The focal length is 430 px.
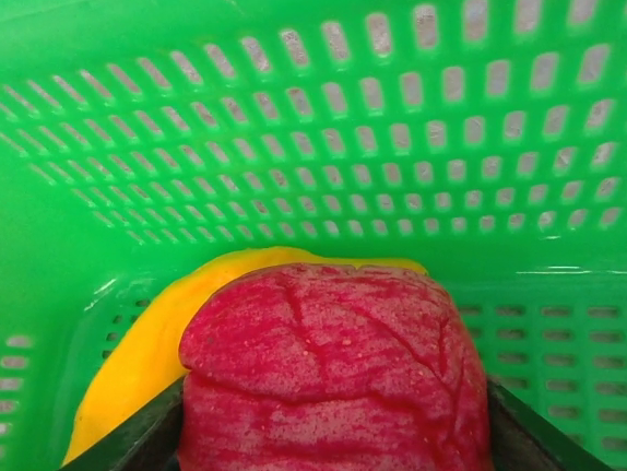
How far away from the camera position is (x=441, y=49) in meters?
0.071

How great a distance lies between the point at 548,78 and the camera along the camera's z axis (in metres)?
0.072

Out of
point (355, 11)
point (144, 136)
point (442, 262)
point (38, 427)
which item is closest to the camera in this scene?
point (355, 11)

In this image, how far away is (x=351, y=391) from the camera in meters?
0.069

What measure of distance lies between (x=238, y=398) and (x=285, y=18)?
0.063 m

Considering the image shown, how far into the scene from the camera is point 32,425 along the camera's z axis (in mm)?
146

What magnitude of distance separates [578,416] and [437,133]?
0.269 ft

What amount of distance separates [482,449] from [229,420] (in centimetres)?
4.4

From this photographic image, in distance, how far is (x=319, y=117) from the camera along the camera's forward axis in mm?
88

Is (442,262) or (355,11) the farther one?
(442,262)

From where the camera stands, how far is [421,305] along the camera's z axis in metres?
0.079

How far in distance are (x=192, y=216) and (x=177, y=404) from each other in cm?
6.2

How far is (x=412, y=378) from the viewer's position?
70 mm

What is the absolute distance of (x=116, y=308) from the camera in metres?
0.162

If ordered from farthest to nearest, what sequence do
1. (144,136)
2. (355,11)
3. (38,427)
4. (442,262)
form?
(38,427) > (442,262) > (144,136) > (355,11)

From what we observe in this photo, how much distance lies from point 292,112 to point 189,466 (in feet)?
0.228

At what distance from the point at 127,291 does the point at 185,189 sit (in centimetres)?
6.8

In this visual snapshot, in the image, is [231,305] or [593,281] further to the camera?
[593,281]

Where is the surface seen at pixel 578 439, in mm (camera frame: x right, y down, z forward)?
(67, 52, 105)

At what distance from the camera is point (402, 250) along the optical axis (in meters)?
0.126

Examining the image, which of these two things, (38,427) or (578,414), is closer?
(578,414)

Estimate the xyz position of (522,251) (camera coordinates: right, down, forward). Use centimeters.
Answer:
(5.8, 0.5, 11.6)

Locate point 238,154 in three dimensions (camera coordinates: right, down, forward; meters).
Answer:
(-0.018, -0.019, 0.102)
